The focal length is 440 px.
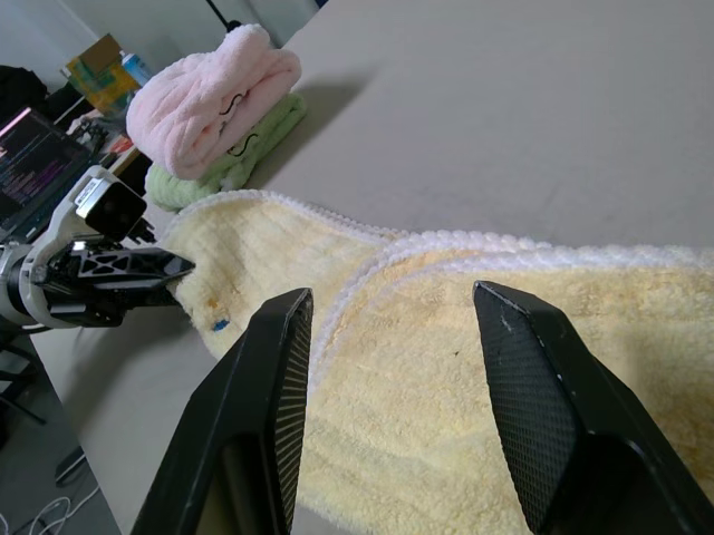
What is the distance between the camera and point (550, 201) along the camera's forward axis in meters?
0.201

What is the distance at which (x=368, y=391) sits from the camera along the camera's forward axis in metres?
0.182

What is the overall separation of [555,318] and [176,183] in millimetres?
409

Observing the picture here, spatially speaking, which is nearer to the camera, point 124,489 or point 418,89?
point 124,489

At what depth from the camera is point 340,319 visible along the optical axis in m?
0.215

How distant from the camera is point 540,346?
7.0 cm

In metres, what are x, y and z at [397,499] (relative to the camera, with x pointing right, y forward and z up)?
(0.015, 0.151, -0.081)

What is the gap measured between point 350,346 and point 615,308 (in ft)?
0.352

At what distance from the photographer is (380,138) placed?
333 mm

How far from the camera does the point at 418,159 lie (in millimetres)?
285

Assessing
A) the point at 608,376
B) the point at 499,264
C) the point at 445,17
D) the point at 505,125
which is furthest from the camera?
the point at 445,17

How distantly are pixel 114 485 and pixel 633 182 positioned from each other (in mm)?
310

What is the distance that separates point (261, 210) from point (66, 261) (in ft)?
0.444

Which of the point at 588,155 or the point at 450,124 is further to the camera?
the point at 450,124

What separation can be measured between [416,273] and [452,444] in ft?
0.264

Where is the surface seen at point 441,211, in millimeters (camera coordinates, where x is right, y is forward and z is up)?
(48, 240, 29)

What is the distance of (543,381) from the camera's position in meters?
0.068

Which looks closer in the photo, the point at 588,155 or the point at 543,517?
the point at 543,517

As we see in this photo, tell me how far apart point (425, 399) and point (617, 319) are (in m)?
0.071

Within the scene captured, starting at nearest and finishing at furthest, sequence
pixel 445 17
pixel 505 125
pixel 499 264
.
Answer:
1. pixel 499 264
2. pixel 505 125
3. pixel 445 17

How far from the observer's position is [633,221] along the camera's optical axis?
17.0cm

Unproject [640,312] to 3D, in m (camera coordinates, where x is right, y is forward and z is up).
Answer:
(0.091, 0.139, -0.015)

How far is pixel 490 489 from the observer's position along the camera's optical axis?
0.441 ft
